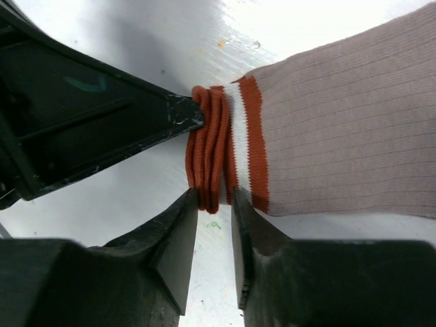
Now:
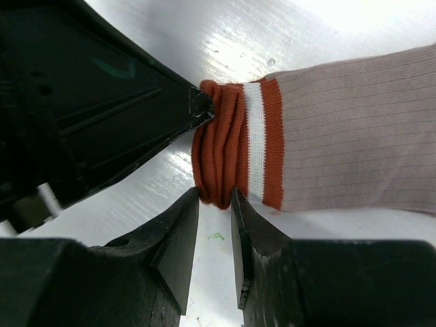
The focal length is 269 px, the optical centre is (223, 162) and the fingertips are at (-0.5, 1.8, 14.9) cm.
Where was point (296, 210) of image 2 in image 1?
[284, 214]
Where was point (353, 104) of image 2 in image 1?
[335, 94]
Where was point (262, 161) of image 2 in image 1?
[246, 163]
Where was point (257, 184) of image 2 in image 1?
[244, 187]
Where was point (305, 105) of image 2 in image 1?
[281, 101]
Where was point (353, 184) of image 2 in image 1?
[346, 185]
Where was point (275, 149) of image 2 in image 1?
[257, 150]
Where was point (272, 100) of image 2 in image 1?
[252, 99]
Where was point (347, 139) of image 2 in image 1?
[335, 135]
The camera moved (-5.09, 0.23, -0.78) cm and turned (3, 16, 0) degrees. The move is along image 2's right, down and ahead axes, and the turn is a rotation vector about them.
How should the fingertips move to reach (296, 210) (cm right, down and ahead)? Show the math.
Same point in image 1: (284, 214)
Lens distortion: small
Corrected for the turn = (284, 214) rotated by (-3, -16, 0) degrees = (208, 227)
Disparity in x = 208 - 296 = -88 px
Pixels from centre = 208 - 223 = -15 px
Depth = (focal length · move right - pixels from centre · move ahead) / disparity = (269 · (-5.09) - (-15) · (-0.78)) / (-88) = (-1369.21 - 11.7) / (-88) = -1380.91 / (-88) = 15.7 cm
Right of the camera = (x - centre x) · depth / focal length = (296 - 223) · 15.7 / 269 = 4.3 cm
Down from the camera = (y - centre y) · depth / focal length = (210 - 162) · 15.7 / 269 = 2.8 cm
Offset = (right, down, depth) - fingertips = (4.3, 2.8, 15.7) - (-0.5, 1.8, 14.9) = (4.8, 1.0, 0.8) cm
Would the fingertips close on that exact spot? maybe
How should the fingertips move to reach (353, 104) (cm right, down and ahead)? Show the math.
Same point in image 1: (335, 94)
Lens distortion: small
Corrected for the turn = (335, 94) rotated by (-3, -16, 0) degrees = (253, 113)
Disparity in x = 253 - 353 = -100 px
Pixels from centre = 253 - 223 = 30 px
Depth = (focal length · move right - pixels from centre · move ahead) / disparity = (269 · (-5.09) - 30 · (-0.78)) / (-100) = (-1369.21 - (-23.4)) / (-100) = -1345.81 / (-100) = 13.5 cm
Right of the camera = (x - centre x) · depth / focal length = (353 - 223) · 13.5 / 269 = 6.5 cm
Down from the camera = (y - centre y) · depth / focal length = (104 - 162) · 13.5 / 269 = -2.9 cm
Offset = (right, down, depth) - fingertips = (6.5, -2.9, 13.5) - (-0.5, 1.8, 14.9) = (7.0, -4.7, -1.4) cm
Would the fingertips close on that exact spot? no
